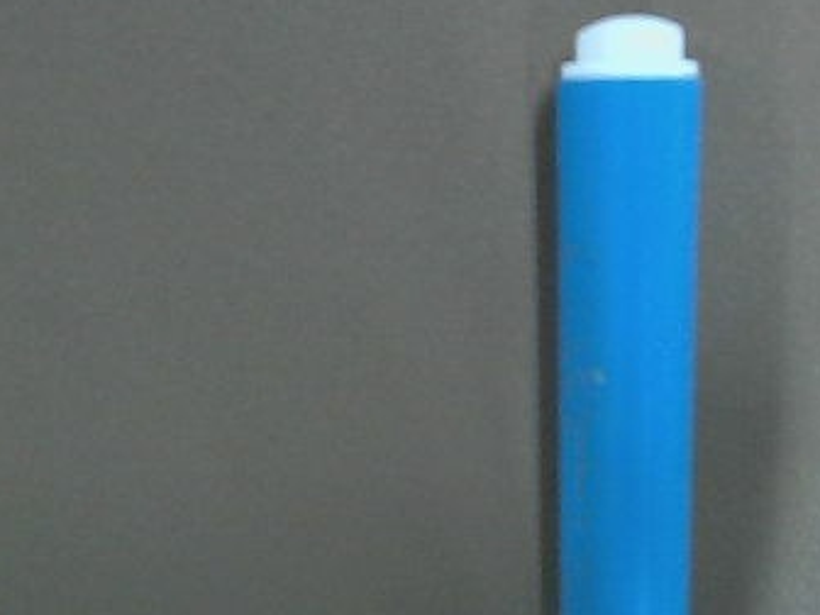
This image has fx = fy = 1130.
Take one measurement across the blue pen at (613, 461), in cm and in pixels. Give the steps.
Actual span ≈ 1.5 cm
Endpoints: (560, 461), (691, 461)
Span in pixels = 691 − 560 = 131 px
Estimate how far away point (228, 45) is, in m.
0.127
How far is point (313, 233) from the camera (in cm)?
13.2
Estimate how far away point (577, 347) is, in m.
0.122
